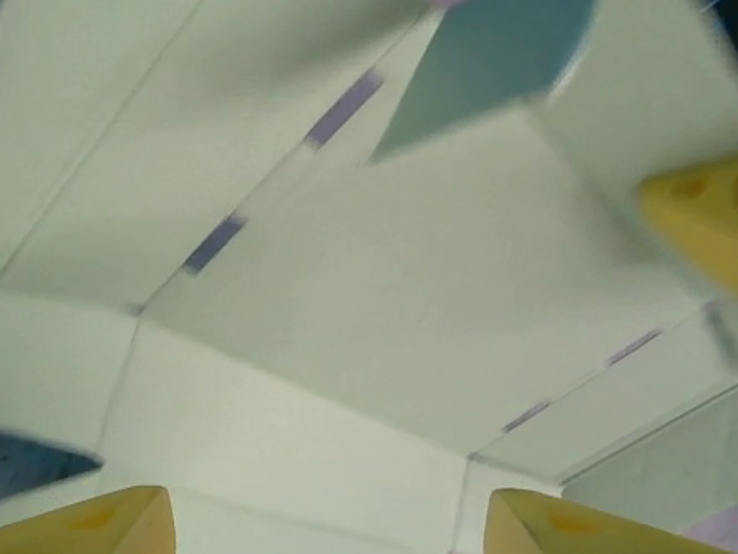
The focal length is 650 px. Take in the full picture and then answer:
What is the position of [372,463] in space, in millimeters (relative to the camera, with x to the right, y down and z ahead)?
(1, 65, 226)

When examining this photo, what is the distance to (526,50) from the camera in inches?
3.92

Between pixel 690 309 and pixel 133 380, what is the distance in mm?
171

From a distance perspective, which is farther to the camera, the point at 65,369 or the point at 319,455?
the point at 319,455

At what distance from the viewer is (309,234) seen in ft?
0.53

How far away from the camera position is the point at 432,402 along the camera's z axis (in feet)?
0.74

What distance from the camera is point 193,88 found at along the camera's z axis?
4.72 inches

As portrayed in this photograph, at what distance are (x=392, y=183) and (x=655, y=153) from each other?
61 millimetres

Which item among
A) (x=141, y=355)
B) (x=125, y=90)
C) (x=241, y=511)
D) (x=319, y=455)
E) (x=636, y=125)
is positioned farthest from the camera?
(x=319, y=455)

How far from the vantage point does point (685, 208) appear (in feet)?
0.50

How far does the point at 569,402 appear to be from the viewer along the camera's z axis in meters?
0.24

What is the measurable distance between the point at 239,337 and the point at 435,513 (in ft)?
0.37

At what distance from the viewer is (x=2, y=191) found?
0.411ft

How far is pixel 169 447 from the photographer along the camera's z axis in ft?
0.57

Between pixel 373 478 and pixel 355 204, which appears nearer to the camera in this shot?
pixel 355 204

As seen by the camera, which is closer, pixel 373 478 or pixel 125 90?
pixel 125 90

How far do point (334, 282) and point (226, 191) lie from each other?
4.4cm

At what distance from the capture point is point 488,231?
17.3 centimetres

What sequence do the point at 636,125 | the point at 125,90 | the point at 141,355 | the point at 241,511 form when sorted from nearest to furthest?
the point at 125,90, the point at 636,125, the point at 141,355, the point at 241,511

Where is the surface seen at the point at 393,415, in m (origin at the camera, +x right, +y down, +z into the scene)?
(0.008, 0.048, 0.226)

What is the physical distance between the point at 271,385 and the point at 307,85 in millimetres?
101

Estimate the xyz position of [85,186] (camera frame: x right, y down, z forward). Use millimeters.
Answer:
(-60, -19, 131)

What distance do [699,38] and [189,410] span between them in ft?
0.49
